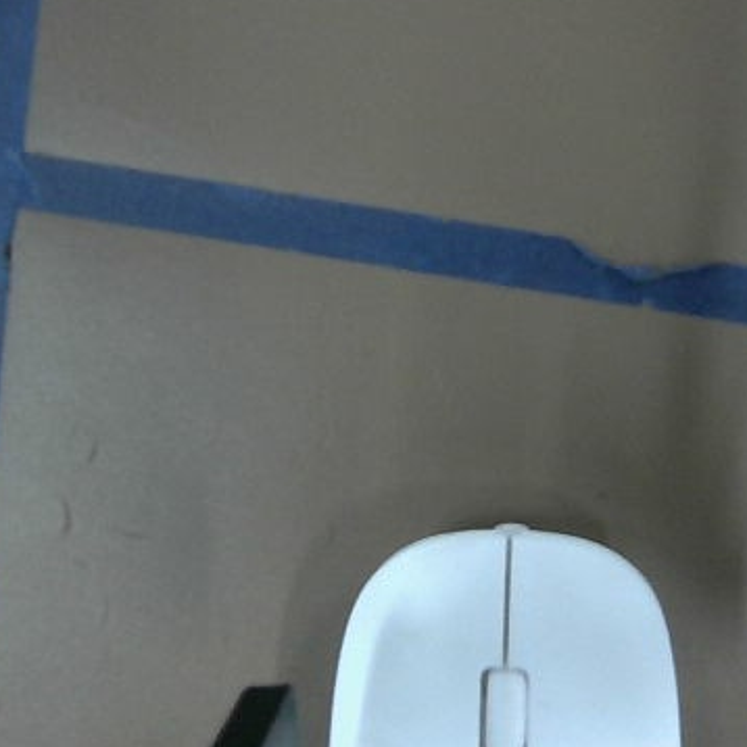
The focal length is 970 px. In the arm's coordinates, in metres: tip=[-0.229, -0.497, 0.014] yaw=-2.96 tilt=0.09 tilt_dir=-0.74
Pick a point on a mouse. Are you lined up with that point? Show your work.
Mouse: at (501, 708)
Where the gripper would land: (584, 701)
Offset right in the picture ≈ -0.013 m
Offset up in the picture ≈ 0.001 m
Picture right, in the arm's axes = (cos(yaw), sin(yaw)) = (cos(-2.96), sin(-2.96)) = (-0.984, -0.181)
Picture up, in the arm's axes = (-sin(yaw), cos(yaw)) = (0.181, -0.984)
Move = offset right * picture right + offset up * picture up = -0.013 * (-0.984, -0.181) + 0.001 * (0.181, -0.984) = (0.013, 0.001) m
New position = tip + move = (-0.229, -0.497) + (0.013, 0.001) = (-0.216, -0.496) m
Length of the move = sqrt(0.013^2 + 0.001^2) = 0.013 m
Lined up (within 0.02 m)? 0.013 < 0.02, so yes
